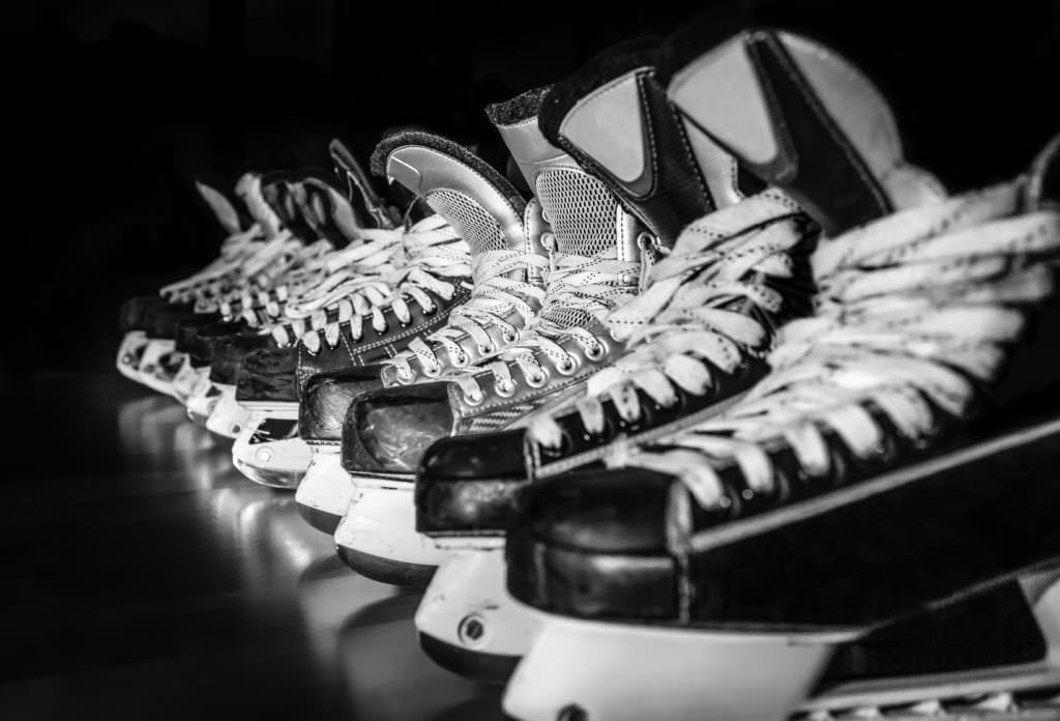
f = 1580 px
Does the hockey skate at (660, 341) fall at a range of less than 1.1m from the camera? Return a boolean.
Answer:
true
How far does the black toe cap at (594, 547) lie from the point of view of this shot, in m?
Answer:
about 0.628m
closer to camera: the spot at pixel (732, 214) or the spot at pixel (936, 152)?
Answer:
the spot at pixel (936, 152)
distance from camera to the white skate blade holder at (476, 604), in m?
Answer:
about 0.737m
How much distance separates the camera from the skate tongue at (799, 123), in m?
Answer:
about 0.680m
